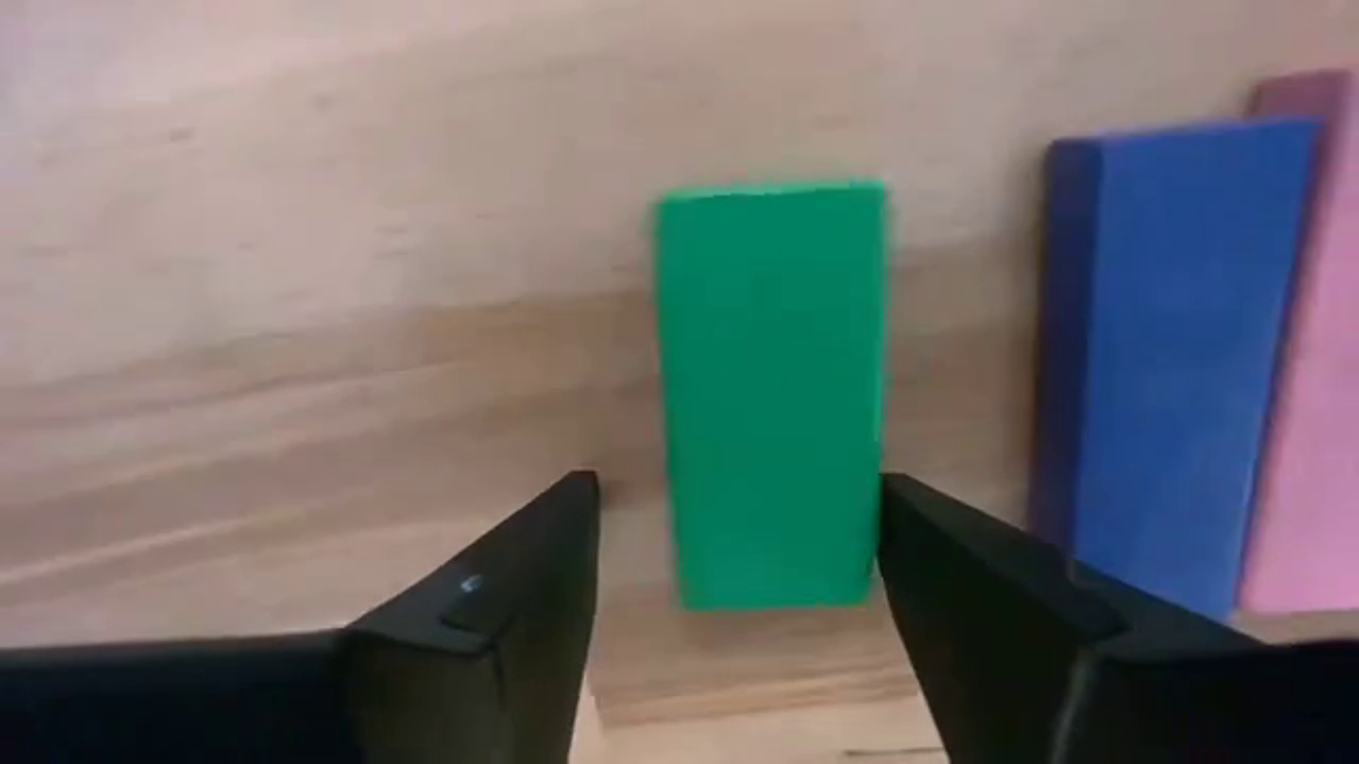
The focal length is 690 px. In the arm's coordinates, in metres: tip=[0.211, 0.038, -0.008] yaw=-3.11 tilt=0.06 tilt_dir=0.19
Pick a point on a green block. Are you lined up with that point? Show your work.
Green block: at (769, 393)
Going straight down, the gripper lands at: (758, 498)
Offset right in the picture ~ 0.000 m
Offset up in the picture ~ 0.023 m
Picture right, in the arm's axes = (cos(yaw), sin(yaw)) = (cos(-3.11), sin(-3.11)) = (-1.000, -0.032)
Picture up, in the arm's axes = (-sin(yaw), cos(yaw)) = (0.032, -1.000)
Move = offset right * picture right + offset up * picture up = 0.000 * (-1.000, -0.032) + 0.023 * (0.032, -1.000) = (0.001, -0.023) m
Target = tip + move = (0.211, 0.038) + (0.001, -0.023) = (0.212, 0.015) m
Distance to move = sqrt(0.001**2 + (-0.023)**2) = 0.023 m
Lined up (within 0.02 m)? 0.023 >= 0.02, so no
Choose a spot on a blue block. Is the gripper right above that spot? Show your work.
Blue block: at (1158, 363)
Going straight down, the gripper lands at: (758, 498)
Offset right in the picture ~ 0.052 m
Offset up in the picture ~ 0.026 m
Picture right, in the arm's axes = (cos(yaw), sin(yaw)) = (cos(-3.11), sin(-3.11)) = (-1.000, -0.032)
Picture up, in the arm's axes = (-sin(yaw), cos(yaw)) = (0.032, -1.000)
Move = offset right * picture right + offset up * picture up = 0.052 * (-1.000, -0.032) + 0.026 * (0.032, -1.000) = (-0.051, -0.028) m
Target = tip + move = (0.211, 0.038) + (-0.051, -0.028) = (0.160, 0.010) m
Distance to move = sqrt((-0.051)**2 + (-0.028)**2) = 0.058 m
Lined up (within 0.02 m)? 0.058 >= 0.02, so no
